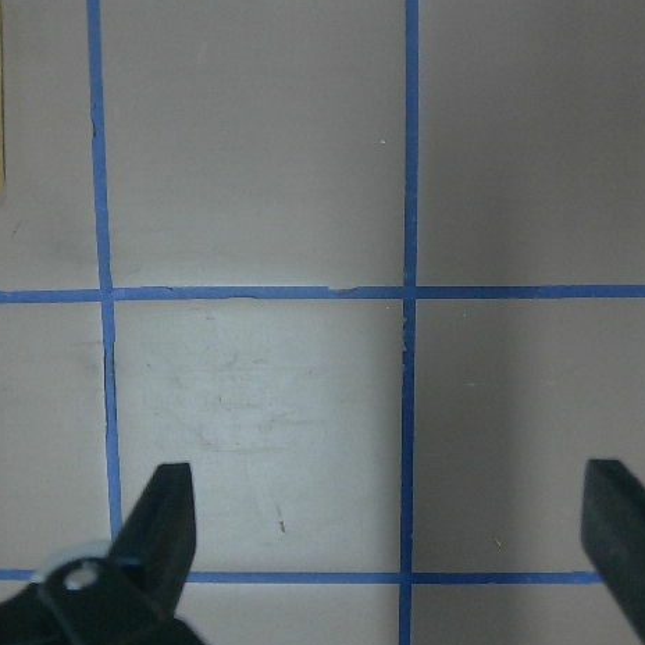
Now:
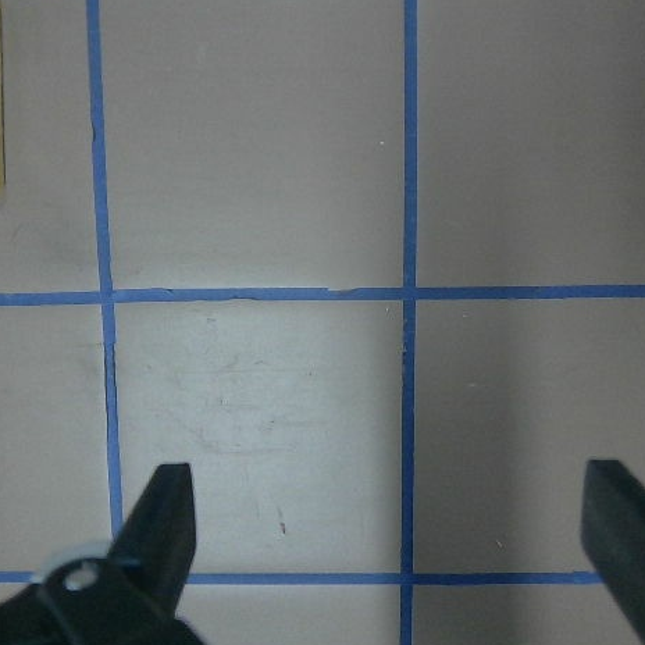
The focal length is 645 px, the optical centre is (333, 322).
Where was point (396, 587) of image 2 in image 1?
[395, 586]
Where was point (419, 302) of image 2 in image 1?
[419, 301]
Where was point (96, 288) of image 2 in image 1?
[96, 286]
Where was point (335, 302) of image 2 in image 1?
[335, 301]
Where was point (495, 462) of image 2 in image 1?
[495, 461]
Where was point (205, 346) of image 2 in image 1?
[204, 345]
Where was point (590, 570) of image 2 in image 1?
[590, 570]
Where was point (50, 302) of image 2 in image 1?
[50, 300]
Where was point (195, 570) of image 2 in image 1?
[194, 569]
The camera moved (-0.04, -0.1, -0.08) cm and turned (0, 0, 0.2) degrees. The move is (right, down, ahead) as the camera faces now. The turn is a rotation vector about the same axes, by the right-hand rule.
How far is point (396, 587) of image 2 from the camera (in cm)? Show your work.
Match in image 1: (395, 586)
Lens distortion: small
With the camera's turn undone = (395, 586) rotated by (0, 0, -0.2) degrees = (396, 586)
Disparity in y = 586 - 587 = -1 px, too small to triangulate
Depth by eye ≈ 52.2 cm
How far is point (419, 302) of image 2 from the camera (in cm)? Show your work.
Match in image 1: (419, 301)
Lens distortion: small
With the camera's turn undone = (419, 301) rotated by (0, 0, -0.2) degrees = (419, 301)
Disparity in y = 301 - 302 = -1 px, too small to triangulate
Depth by eye ≈ 50.8 cm
